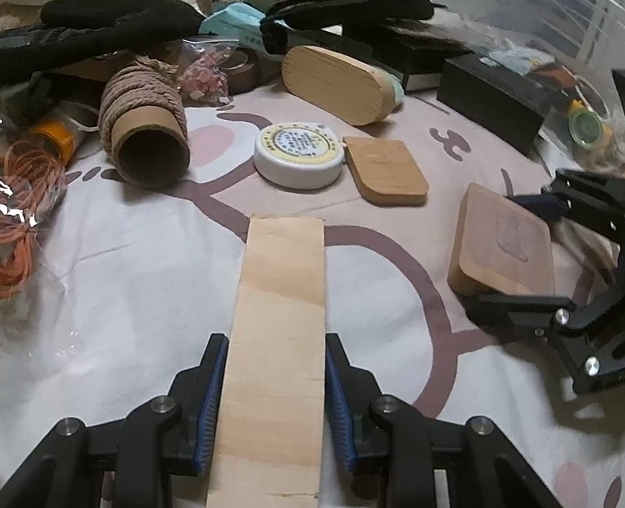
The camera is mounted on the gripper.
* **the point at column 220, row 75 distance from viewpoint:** 8.7 inches
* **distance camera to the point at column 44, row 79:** 5.2 inches
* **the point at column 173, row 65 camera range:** 7.9 inches
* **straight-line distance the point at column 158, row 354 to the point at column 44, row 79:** 7.8 inches
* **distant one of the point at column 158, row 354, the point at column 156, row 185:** The point at column 156, row 185
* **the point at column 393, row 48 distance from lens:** 9.1 inches
